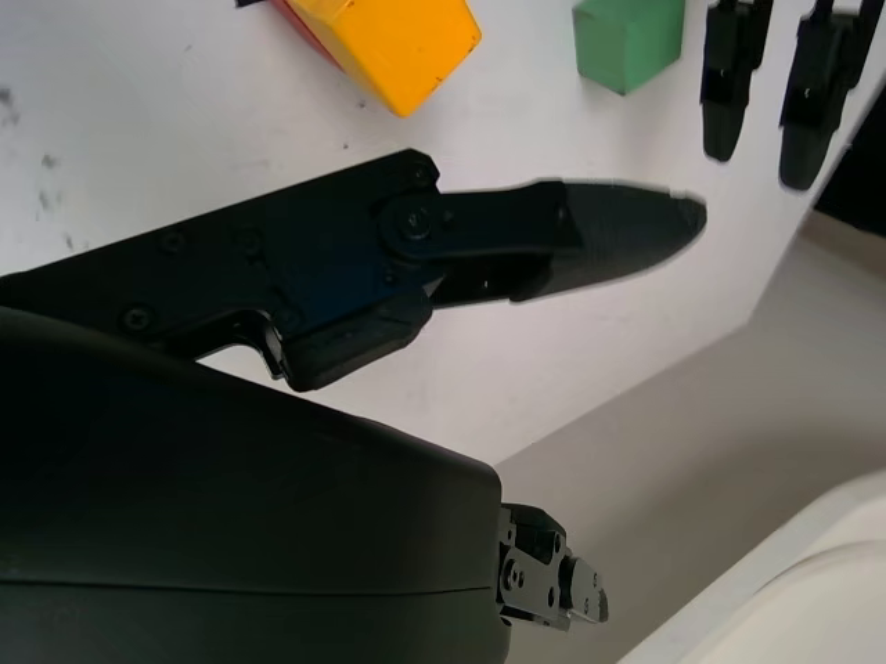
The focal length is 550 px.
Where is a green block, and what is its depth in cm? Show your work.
Position in the image: (630, 39)
Edges: (576, 47), (680, 47)
Span in pixels = 680 - 576 = 104 px
True span ≈ 6.3 cm
Distance from the camera = focal length · true span / span in pixels = 550 · 6.3 / 104 = 33.3 cm
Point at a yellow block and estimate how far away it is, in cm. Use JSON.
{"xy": [403, 47], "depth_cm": 19.7}
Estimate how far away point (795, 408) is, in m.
1.03
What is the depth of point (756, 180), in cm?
58.6
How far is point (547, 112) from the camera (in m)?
0.38
